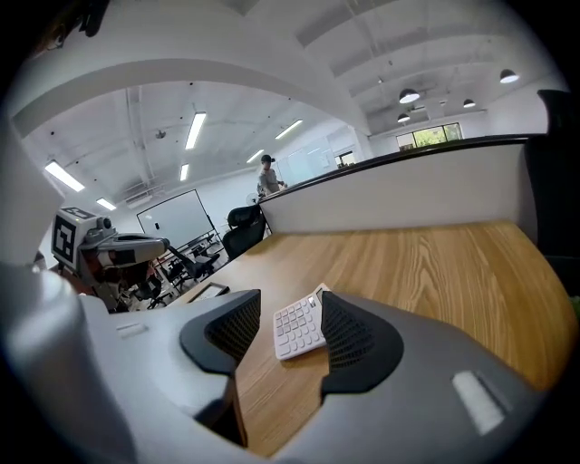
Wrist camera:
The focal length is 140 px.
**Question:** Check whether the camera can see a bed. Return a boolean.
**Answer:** false

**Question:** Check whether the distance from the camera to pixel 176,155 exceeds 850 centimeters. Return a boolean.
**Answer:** false

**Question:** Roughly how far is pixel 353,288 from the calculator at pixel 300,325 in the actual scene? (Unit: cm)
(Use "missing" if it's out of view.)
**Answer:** 15.6

